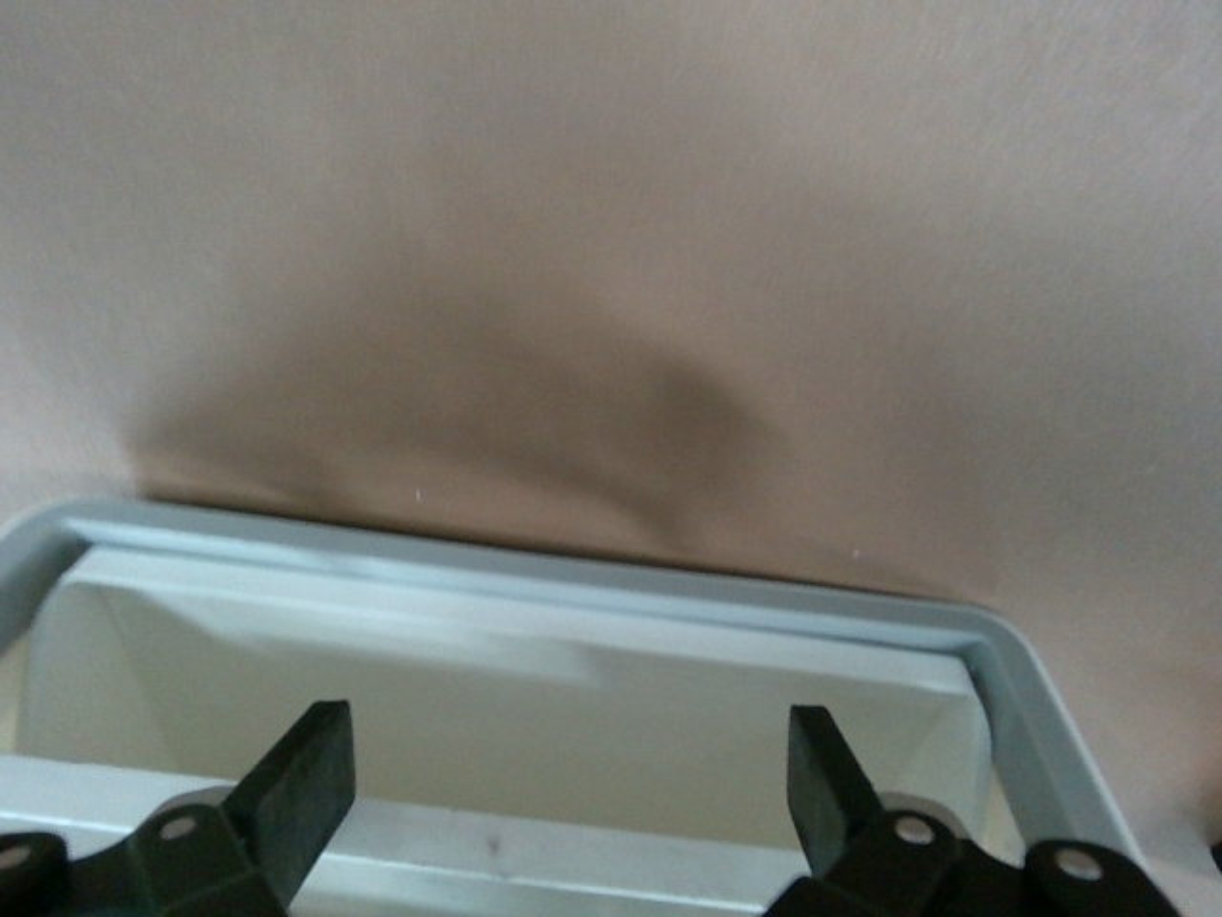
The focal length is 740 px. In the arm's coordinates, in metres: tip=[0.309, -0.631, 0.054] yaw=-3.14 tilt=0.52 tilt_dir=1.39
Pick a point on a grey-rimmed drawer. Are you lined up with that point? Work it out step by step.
Grey-rimmed drawer: pixel (575, 575)
Where the gripper would land: (596, 592)
Error right in the image ≈ -0.006 m
Error up in the image ≈ 0.002 m
Image right, in the arm's axes = (cos(yaw), sin(yaw)) = (cos(-3.14), sin(-3.14)) = (-1.000, -0.002)
Image up, in the arm's axes = (-sin(yaw), cos(yaw)) = (0.002, -1.000)
Move = error right × image right + error up × image up = -0.006 × (-1.000, -0.002) + 0.002 × (0.002, -1.000) = (0.006, -0.002) m
Goal = tip + move = (0.309, -0.631) + (0.006, -0.002) = (0.315, -0.633) m
Length of the move = √(0.006² + (-0.002)²) = 0.006 m
Lined up (within 0.02 m)? 0.006 < 0.02, so yes
